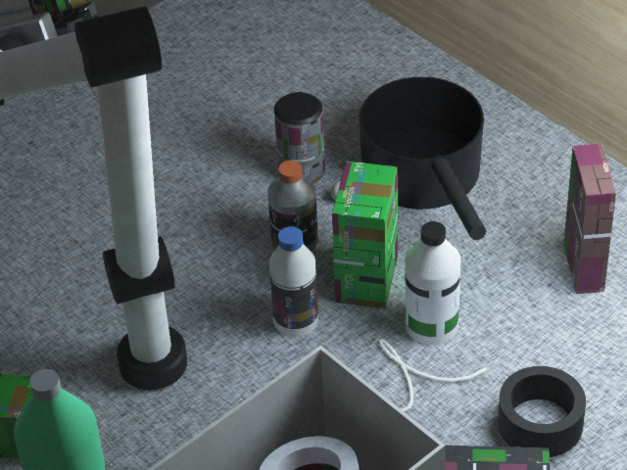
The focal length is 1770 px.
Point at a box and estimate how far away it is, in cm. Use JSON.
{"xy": [365, 234], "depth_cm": 220.5}
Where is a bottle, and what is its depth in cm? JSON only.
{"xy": [432, 287], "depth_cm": 217.5}
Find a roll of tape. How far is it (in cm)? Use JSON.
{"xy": [547, 390], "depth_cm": 216.8}
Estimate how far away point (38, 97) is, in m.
2.615
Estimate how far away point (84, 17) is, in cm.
216.6
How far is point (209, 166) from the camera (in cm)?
249.7
